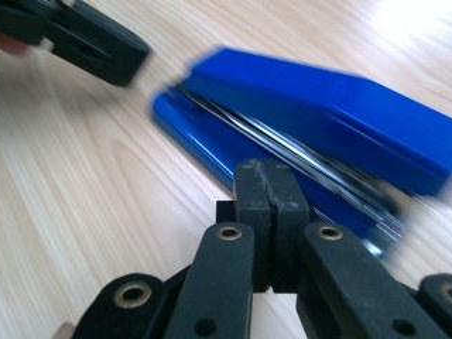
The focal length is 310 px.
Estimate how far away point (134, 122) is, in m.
0.159
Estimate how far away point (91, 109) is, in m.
0.162
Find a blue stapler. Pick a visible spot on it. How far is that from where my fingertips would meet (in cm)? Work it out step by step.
Where the fingertips would meet: at (259, 187), depth ≈ 11.2 cm
Blue stapler: at (257, 106), depth ≈ 12.7 cm
Forward = object depth - fingertip depth = 12.7 - 11.2 = 1.5 cm
Right of the fingertips ≈ 0.0 cm
Down from the fingertips ≈ -3.2 cm
Total distance = sqrt(forward^2 + right^2 + down^2) = sqrt(1.5^2 + 0.0^2 + (-3.2)^2) = 3.5 cm
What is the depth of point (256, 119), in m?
0.132
